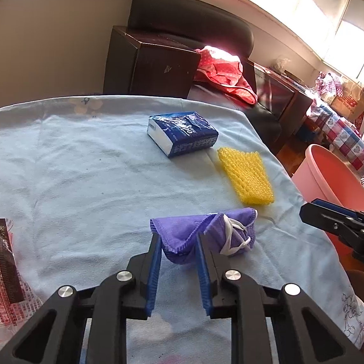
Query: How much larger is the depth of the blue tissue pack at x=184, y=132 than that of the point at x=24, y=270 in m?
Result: 0.122
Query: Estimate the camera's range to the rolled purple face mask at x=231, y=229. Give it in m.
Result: 0.132
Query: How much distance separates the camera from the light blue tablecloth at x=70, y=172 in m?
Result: 0.168
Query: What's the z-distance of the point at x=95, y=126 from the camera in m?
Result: 0.222
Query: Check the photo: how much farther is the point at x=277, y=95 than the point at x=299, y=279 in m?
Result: 0.680
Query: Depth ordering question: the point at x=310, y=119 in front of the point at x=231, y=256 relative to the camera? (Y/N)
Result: N
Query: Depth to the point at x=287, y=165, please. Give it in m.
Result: 1.324
